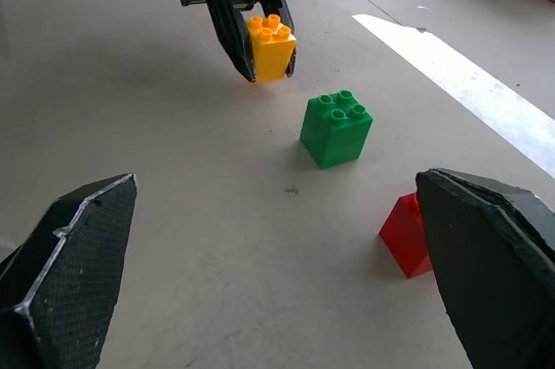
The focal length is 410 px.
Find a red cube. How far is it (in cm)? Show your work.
Location: (403, 232)
Edges: (395, 203), (411, 277)
Span in pixels = sqrt((411 - 395)^2 + (277 - 203)^2) = 76 px
Real span ≈ 3.9 cm
Depth = focal length * real span / span in pixels = 410 * 3.9 / 76 = 21.0 cm
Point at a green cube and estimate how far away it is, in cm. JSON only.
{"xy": [337, 120], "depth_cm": 24.0}
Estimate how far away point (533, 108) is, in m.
0.311
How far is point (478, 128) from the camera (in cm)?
29.4
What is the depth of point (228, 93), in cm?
30.5
